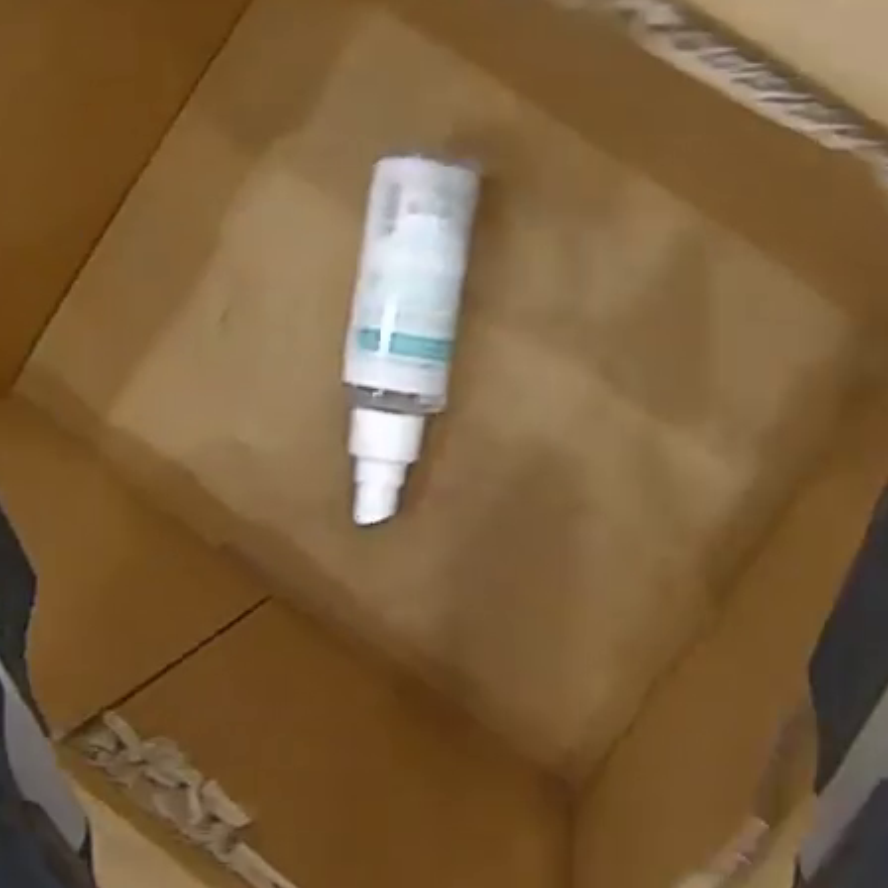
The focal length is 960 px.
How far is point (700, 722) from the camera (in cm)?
29.7
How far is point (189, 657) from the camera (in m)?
0.305
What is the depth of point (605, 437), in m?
0.374
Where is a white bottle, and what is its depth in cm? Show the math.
Location: (423, 205)
Edges: (372, 524), (428, 159)
Apparent span = sqrt((428 - 372)^2 + (524 - 159)^2) = 369 px
True span ≈ 13.7 cm
Distance = focal length * true span / apparent span = 960 * 13.7 / 369 = 35.6 cm
